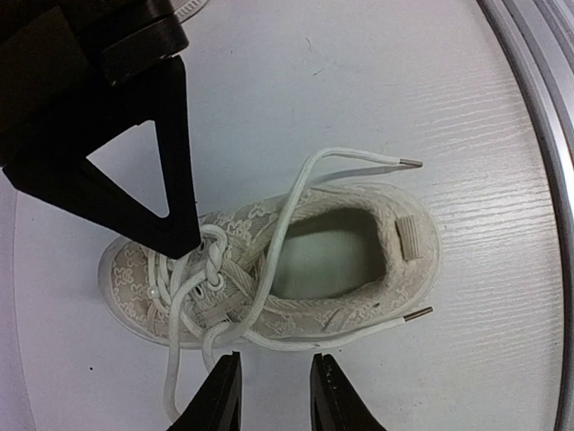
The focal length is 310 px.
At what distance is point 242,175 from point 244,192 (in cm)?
1.4

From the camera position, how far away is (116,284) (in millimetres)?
201

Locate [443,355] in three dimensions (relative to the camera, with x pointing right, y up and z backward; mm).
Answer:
(98, -87, -162)

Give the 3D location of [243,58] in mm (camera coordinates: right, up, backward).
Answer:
(-38, 139, -247)

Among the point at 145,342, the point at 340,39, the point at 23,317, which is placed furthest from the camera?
the point at 23,317

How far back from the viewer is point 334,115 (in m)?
0.21

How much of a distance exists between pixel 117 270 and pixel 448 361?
0.24m

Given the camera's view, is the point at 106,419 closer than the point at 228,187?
No

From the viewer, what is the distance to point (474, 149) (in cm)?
17.1

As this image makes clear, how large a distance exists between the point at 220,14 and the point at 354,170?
22.2cm

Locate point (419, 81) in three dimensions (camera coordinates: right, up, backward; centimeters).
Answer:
(9.4, 9.3, -18.8)

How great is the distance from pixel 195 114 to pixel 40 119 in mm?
204

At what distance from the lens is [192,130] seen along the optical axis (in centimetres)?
25.5

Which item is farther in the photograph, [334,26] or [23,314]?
[23,314]

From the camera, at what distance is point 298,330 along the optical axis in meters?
0.14

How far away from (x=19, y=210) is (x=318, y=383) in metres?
0.58

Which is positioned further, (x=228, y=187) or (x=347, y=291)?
(x=228, y=187)

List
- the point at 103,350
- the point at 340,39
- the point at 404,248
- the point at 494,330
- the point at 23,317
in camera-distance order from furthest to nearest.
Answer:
the point at 23,317 > the point at 103,350 > the point at 340,39 > the point at 494,330 > the point at 404,248

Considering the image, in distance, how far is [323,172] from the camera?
20.7 centimetres

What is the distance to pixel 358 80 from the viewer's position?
0.20 metres

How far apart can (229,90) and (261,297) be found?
0.617ft

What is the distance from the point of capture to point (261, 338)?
5.61 inches

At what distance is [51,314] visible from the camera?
32.1cm
